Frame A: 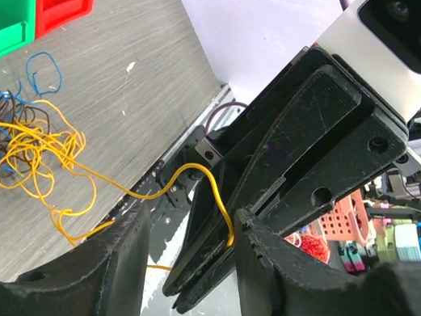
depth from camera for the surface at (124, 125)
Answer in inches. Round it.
21
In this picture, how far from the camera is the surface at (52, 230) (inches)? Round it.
15
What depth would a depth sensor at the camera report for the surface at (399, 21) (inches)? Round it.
6
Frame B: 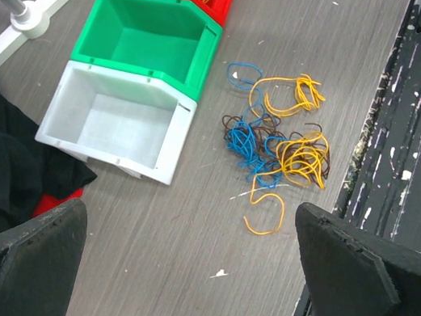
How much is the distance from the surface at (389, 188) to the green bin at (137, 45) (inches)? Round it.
17
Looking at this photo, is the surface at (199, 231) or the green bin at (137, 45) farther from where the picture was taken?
green bin at (137, 45)
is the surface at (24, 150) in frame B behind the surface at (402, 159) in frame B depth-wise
No.
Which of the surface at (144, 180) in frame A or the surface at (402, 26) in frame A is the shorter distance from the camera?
surface at (402, 26) in frame A
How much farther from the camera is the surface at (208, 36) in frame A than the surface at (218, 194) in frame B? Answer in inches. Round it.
14
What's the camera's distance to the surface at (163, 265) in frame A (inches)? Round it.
21
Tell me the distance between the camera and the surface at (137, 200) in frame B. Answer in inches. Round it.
19
